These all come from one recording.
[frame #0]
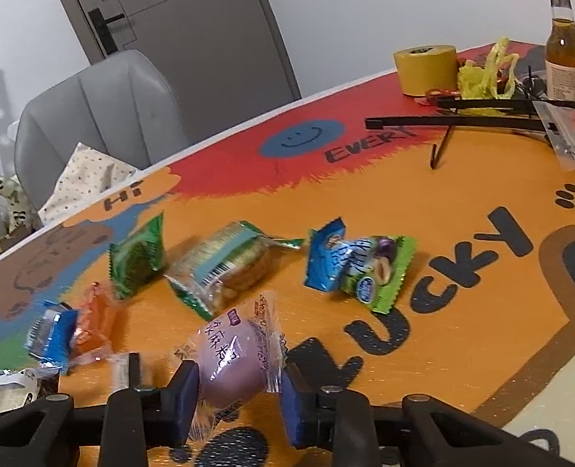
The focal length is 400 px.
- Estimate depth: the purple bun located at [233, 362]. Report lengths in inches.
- 5.1 inches
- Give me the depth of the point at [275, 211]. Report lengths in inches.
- 12.8 inches
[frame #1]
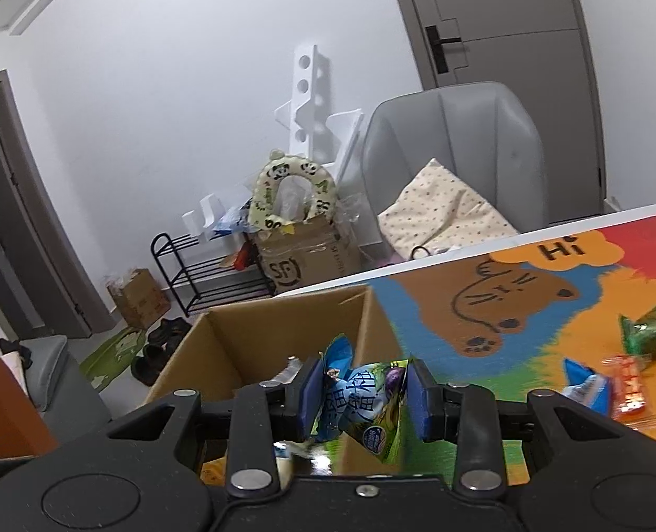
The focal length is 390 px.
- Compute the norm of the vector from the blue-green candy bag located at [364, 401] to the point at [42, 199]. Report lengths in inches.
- 109.9 inches
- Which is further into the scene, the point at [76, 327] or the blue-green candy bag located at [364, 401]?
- The point at [76, 327]
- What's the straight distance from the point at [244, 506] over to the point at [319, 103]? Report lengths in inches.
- 74.1 inches
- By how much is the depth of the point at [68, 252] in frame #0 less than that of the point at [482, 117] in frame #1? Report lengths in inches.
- 20.6 inches
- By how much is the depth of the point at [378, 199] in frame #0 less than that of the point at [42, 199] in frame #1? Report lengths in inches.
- 70.2 inches
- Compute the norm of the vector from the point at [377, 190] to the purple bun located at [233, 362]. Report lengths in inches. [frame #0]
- 8.4 inches
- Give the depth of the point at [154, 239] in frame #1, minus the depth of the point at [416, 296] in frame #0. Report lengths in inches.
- 75.5 inches
